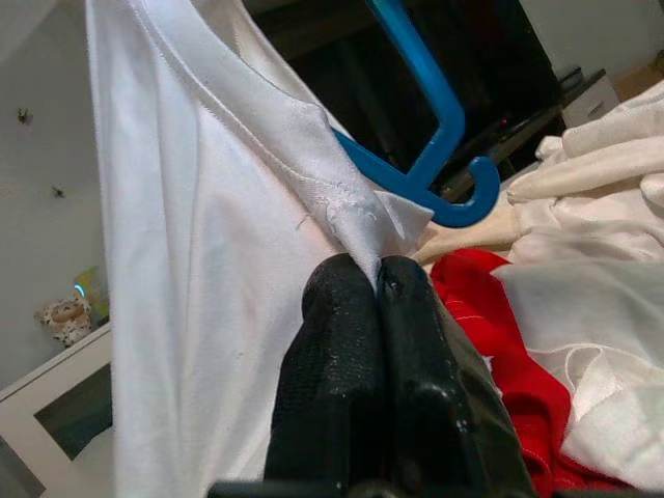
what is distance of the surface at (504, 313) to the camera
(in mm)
212 mm

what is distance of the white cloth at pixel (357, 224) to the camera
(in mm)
91 mm

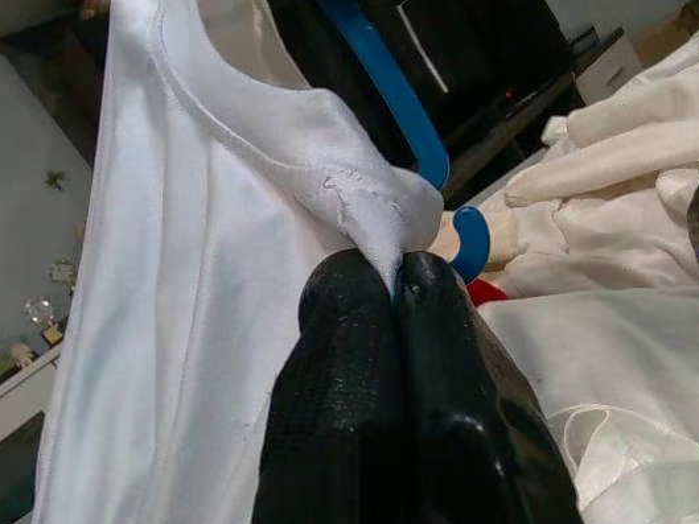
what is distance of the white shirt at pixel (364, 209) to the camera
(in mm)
88 mm

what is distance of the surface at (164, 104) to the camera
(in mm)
155 mm

